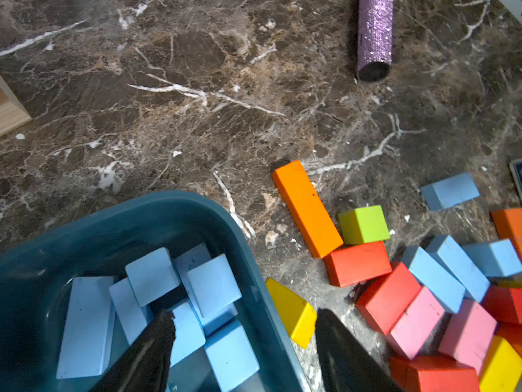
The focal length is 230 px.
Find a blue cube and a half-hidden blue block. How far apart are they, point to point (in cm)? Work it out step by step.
Blue cube: pixel (154, 278), depth ≈ 16.2 cm
Half-hidden blue block: pixel (453, 190), depth ≈ 25.9 cm
Gap in the image plane ≈ 31.2 cm
Depth gap = 25.9 - 16.2 = 9.7 cm
Total distance = √(gap in the image plane² + depth gap²) = √(31.2² + 9.7²) = 32.7 cm
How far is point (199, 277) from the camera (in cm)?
15.4
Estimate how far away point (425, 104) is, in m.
0.310
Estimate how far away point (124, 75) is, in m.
0.238
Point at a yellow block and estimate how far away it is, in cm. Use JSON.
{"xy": [297, 312], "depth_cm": 18.0}
